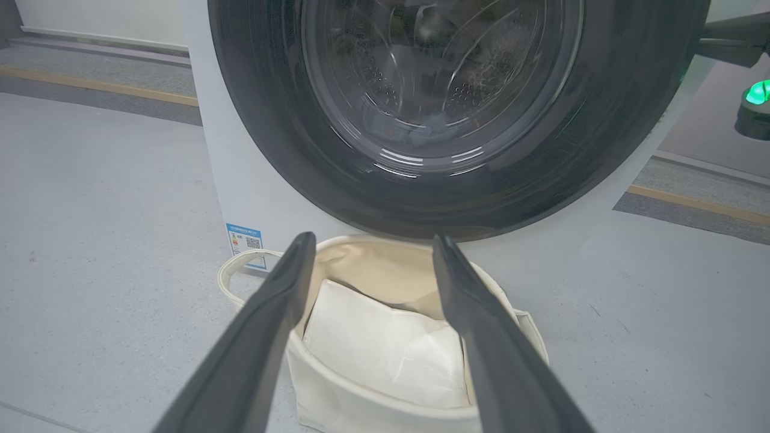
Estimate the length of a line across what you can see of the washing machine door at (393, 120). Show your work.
Real size ≈ 46.0 cm
Opposite edges: (242, 120), (657, 120)
Size in the image = 657 - 242 = 415 px
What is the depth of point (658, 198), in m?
1.028
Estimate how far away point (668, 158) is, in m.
1.191
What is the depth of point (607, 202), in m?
0.402
